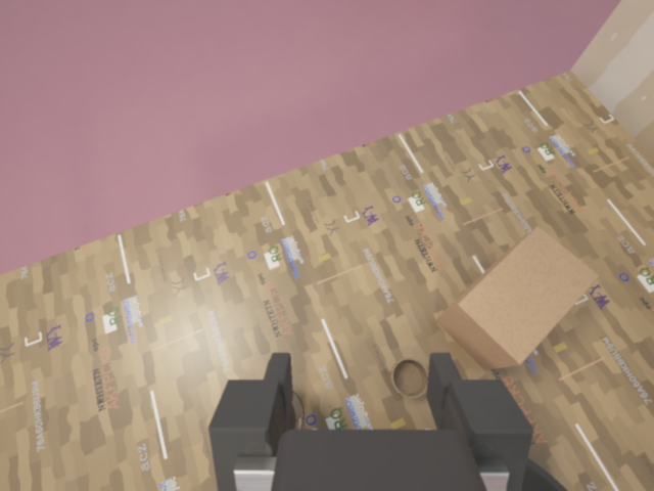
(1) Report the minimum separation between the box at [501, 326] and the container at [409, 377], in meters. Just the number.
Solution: 0.042
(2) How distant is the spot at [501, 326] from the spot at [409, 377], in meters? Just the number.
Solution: 0.097
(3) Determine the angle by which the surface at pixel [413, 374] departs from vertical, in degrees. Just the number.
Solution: 89
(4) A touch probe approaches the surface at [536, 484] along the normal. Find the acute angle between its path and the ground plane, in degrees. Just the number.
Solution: 14
